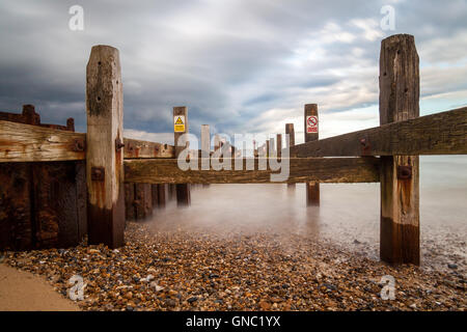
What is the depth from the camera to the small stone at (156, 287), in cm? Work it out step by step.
Edge pixels: (150, 282), (161, 290)
True size across the view ≈ 12.2 cm
Size in pixels = √((161 - 150)² + (290 - 282)²) = 14 px
Focal length ≈ 240 px
Depth = focal length · true size / size in pixels = 240 · 12.2 / 14 = 209.1 cm
